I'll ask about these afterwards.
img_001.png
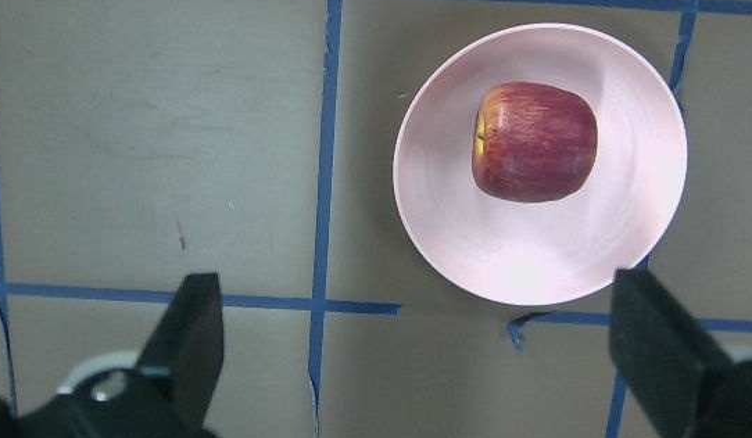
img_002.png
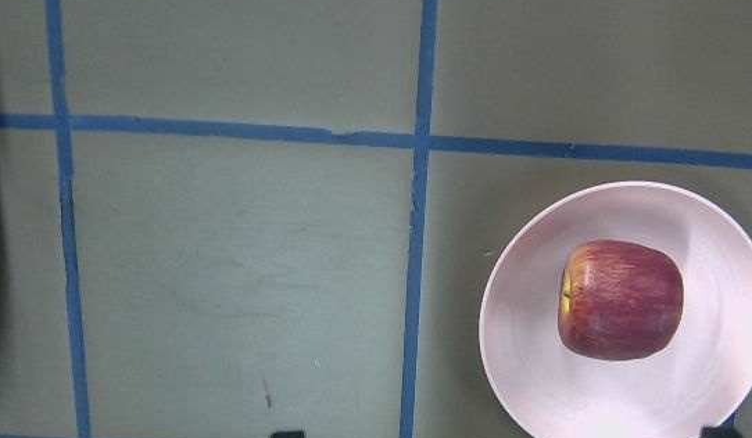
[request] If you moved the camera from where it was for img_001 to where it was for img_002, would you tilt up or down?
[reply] up
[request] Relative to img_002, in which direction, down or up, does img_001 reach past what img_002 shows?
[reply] down
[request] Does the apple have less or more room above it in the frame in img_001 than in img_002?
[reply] less
